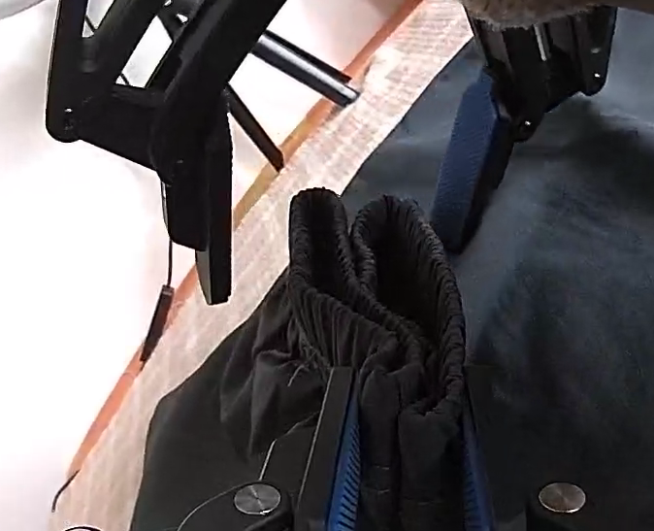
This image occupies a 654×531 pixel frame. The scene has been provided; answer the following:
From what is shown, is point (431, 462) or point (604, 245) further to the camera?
point (604, 245)

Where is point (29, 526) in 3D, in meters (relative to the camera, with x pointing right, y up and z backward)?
(-0.385, -0.329, -0.639)

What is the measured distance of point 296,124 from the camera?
0.54m

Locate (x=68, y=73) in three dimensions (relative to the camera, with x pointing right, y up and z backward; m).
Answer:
(-0.053, 0.037, -0.107)

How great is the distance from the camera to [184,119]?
119 mm

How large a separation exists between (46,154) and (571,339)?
48.8cm

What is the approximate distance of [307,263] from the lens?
0.16 metres

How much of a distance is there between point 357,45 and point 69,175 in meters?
0.29

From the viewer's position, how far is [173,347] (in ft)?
1.46

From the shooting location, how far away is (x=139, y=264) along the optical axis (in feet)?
1.81

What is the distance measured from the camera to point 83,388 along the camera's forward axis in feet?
1.92

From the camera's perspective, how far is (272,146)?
0.52 m

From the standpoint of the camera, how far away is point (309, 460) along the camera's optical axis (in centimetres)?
9.6

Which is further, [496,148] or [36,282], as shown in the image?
[36,282]

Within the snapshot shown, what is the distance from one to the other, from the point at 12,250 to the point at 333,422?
511 mm

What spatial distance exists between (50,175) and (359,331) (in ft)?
1.49

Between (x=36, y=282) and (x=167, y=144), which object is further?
(x=36, y=282)
